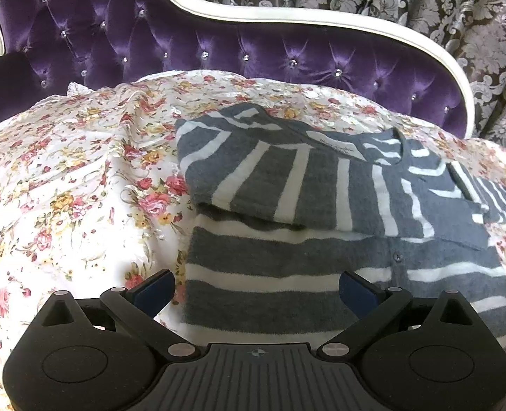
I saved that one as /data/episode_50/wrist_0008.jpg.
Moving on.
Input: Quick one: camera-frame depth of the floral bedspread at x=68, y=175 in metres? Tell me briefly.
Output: Roughly 0.224 metres from the viewpoint.
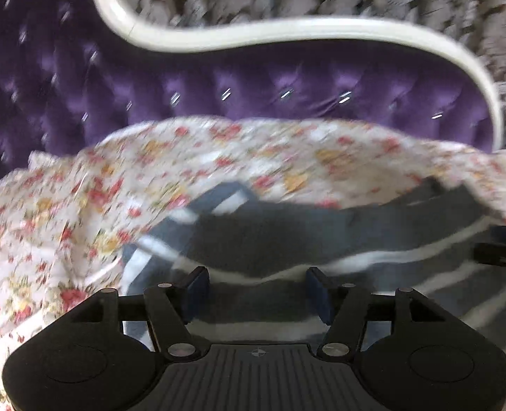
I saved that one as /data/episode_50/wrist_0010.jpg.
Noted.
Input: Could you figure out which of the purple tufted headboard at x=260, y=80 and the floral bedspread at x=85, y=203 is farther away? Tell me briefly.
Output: The purple tufted headboard is the farther one.
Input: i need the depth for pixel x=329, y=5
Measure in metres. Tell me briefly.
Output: 0.328 metres, roughly.
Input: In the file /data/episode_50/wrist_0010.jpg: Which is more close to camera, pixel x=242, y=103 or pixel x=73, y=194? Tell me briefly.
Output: Pixel x=73, y=194, it seems.
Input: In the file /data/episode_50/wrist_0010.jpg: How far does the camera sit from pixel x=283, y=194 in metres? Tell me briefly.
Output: It's 0.247 metres away.
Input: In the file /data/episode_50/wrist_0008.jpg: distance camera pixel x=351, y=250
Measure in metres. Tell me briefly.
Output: It's roughly 0.175 metres from the lens.
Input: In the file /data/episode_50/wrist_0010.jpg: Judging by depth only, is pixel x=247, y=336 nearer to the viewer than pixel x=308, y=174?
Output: yes
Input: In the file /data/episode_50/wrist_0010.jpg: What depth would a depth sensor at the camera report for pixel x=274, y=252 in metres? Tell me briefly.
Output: The camera is 0.175 metres from pixel x=274, y=252.
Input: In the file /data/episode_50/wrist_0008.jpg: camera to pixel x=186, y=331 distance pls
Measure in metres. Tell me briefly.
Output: Estimated at 0.134 metres.
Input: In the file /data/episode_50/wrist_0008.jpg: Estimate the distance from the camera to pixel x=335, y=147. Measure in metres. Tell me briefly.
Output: Around 0.290 metres.
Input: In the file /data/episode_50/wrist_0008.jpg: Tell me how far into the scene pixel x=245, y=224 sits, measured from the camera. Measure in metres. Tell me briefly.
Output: Roughly 0.183 metres.
